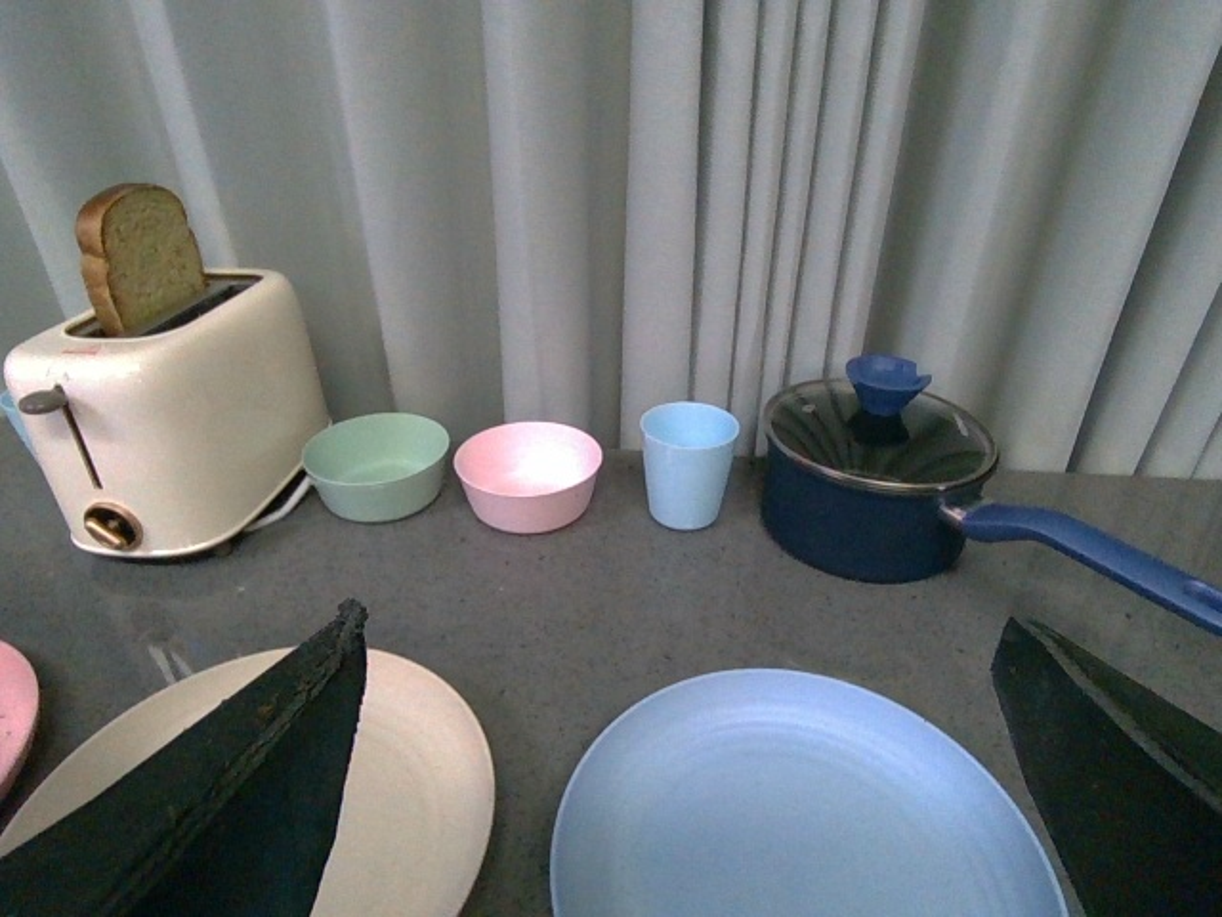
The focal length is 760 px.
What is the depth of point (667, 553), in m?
0.57
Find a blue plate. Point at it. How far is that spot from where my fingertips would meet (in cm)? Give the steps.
Where the fingertips would meet: at (671, 638), depth: about 10.0 cm
Blue plate: at (802, 803), depth: about 38.4 cm
Ahead = object depth - fingertip depth = 38.4 - 10.0 = 28.4 cm
Right of the fingertips: about 8.9 cm
Down from the fingertips: about 14.8 cm
Total distance = sqrt(ahead^2 + right^2 + down^2) = sqrt(28.4^2 + 8.9^2 + 14.8^2) = 33.2 cm
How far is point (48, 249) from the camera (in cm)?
61.6
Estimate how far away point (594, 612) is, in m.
0.52
